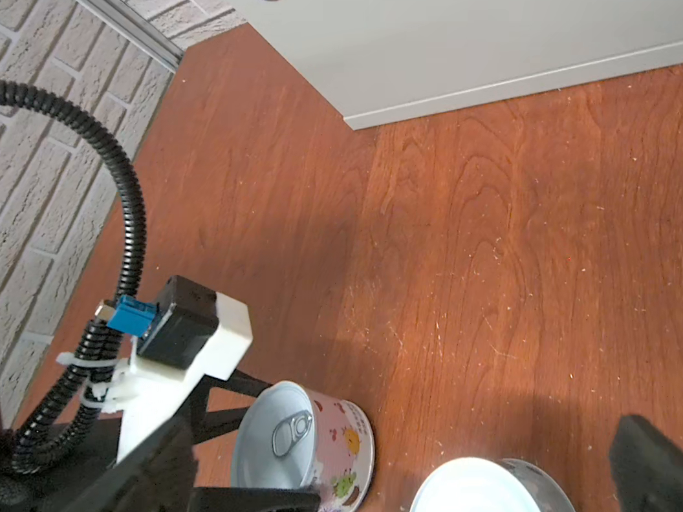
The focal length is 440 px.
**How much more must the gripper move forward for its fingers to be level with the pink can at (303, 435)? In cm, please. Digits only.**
11.8

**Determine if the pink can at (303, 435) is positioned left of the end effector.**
Yes

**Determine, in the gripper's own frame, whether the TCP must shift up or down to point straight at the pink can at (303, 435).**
down

